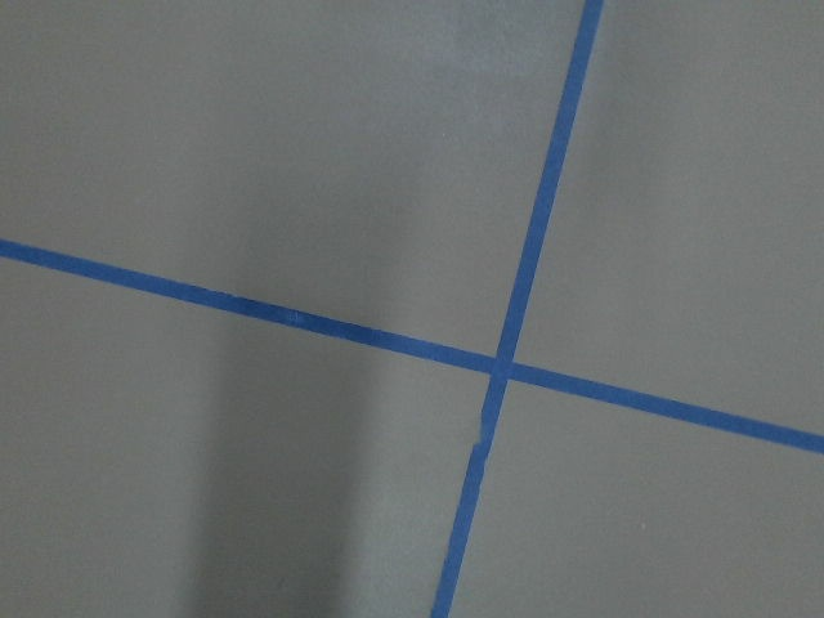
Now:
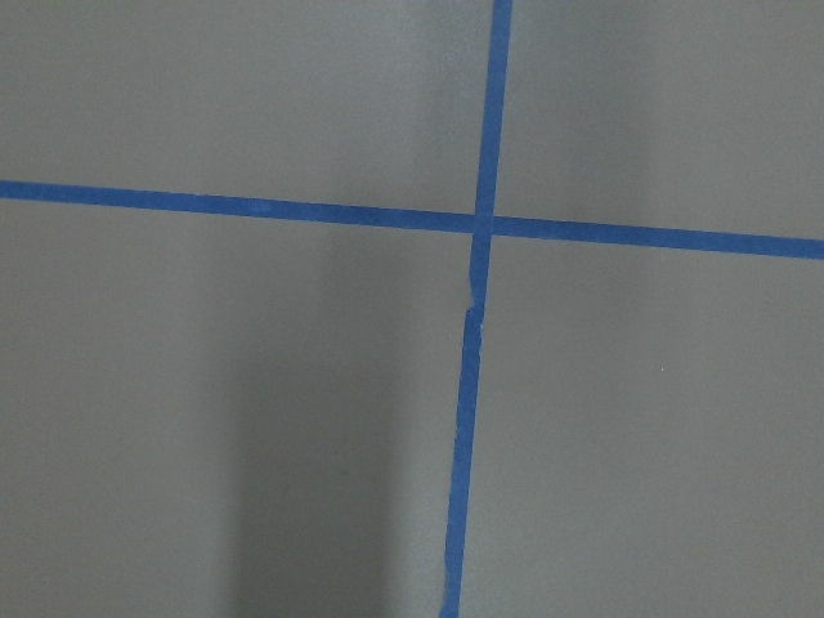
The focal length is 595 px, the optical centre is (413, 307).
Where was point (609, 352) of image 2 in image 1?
[599, 503]
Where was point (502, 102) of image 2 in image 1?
[538, 256]
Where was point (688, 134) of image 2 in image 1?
[704, 315]
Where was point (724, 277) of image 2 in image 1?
[714, 452]
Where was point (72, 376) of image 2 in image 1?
[88, 448]
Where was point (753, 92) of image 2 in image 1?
[770, 286]
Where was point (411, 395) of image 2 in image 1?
[409, 515]
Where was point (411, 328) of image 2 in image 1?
[419, 454]
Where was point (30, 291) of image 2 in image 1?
[56, 360]
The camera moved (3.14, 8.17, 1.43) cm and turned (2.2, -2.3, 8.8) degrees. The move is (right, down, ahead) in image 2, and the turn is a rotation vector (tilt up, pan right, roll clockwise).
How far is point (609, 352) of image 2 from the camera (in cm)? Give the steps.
Same point in image 1: (599, 503)
Lens distortion: small
Corrected for the turn = (599, 503) rotated by (-2.2, 2.3, -8.8) degrees = (659, 498)
Disparity in y = 498 - 352 = 146 px
Pixels from centre = 498 - 307 = 191 px
Depth = (focal length * move down - pixels from centre * move ahead) / disparity = (595 * 8.17 - 191 * 1.43) / 146 = (4861.15 - 273.13) / 146 = 4588.02 / 146 = 31.4 cm
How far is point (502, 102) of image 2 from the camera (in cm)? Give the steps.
Same point in image 1: (538, 256)
Lens distortion: small
Corrected for the turn = (538, 256) rotated by (-2.2, 2.3, -8.8) degrees = (555, 258)
Disparity in y = 258 - 102 = 156 px
Pixels from centre = 258 - 307 = -49 px
Depth = (focal length * move down - pixels from centre * move ahead) / disparity = (595 * 8.17 - (-49) * 1.43) / 156 = (4861.15 - (-70.07)) / 156 = 4931.22 / 156 = 31.6 cm
